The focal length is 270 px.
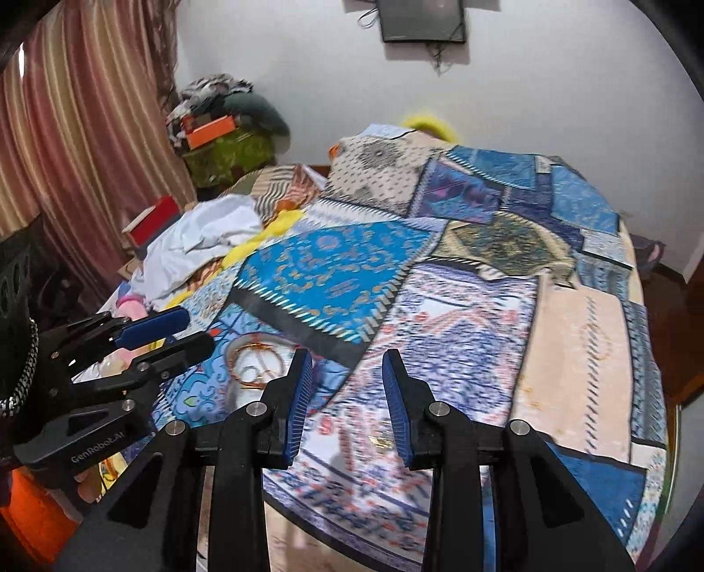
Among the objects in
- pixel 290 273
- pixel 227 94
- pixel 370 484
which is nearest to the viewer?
pixel 370 484

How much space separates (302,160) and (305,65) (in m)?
0.678

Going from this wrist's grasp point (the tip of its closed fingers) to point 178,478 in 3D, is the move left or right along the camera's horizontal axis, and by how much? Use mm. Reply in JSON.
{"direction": "left", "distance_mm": 44}

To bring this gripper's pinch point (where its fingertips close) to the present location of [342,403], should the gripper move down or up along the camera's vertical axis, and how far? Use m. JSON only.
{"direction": "down", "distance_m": 0.056}

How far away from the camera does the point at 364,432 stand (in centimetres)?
18.9

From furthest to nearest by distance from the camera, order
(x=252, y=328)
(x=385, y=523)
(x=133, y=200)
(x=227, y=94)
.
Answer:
(x=133, y=200) > (x=227, y=94) > (x=252, y=328) > (x=385, y=523)

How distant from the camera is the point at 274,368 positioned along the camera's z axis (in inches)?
10.19

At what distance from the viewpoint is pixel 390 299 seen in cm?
31.7

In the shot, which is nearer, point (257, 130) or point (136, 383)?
point (136, 383)

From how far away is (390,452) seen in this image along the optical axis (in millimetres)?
174

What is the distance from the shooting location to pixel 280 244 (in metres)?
0.399

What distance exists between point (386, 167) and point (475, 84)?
3.100 ft

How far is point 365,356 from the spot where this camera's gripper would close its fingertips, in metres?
0.156

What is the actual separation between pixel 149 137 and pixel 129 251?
0.765 m

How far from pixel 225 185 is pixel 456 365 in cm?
164.1

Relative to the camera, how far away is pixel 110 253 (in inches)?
47.32

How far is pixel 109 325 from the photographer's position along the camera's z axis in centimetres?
13.6

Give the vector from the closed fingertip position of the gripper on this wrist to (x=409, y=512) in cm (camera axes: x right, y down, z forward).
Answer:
(4.4, 11.1, 0.3)

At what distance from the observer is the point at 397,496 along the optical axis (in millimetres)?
145

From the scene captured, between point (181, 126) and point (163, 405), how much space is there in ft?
5.701

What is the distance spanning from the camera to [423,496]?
0.142 m

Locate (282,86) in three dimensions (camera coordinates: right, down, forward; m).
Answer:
(-0.369, -1.261, 1.293)

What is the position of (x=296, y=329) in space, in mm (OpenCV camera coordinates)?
(-55, 45, 317)

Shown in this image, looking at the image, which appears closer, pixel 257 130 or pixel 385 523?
pixel 385 523

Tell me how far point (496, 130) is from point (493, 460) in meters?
1.482

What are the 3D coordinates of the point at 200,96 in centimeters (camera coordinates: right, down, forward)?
(-85.7, -117.5, 116.0)

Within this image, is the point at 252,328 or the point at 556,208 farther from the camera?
the point at 556,208
